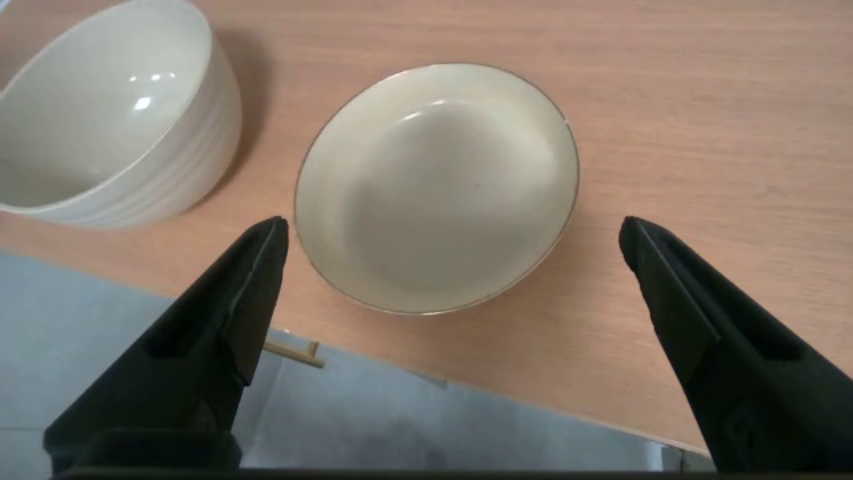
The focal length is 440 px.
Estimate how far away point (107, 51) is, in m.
0.291
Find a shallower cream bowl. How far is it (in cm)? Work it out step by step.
Pixel: (437, 187)
Opposite edges: (306, 254), (567, 123)
Size in the image = √((567 − 306)² + (254 − 123)²) = 292 px
Physical size ≈ 15.3 cm
Distance = focal length × physical size / size in the image = 440 × 15.3 / 292 = 23.1 cm
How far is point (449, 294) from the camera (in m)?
0.214
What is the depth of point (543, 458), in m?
0.858
